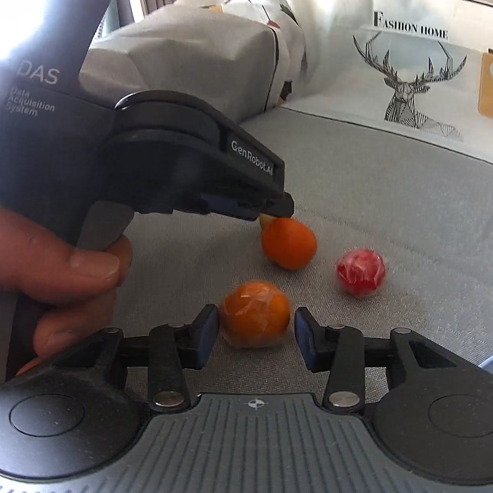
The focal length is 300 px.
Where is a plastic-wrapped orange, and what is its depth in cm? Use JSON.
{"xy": [256, 312], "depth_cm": 15.1}
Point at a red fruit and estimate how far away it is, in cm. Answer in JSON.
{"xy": [360, 271], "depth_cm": 17.6}
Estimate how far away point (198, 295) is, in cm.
19.8
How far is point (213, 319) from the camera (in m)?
0.126
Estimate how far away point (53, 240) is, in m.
0.080
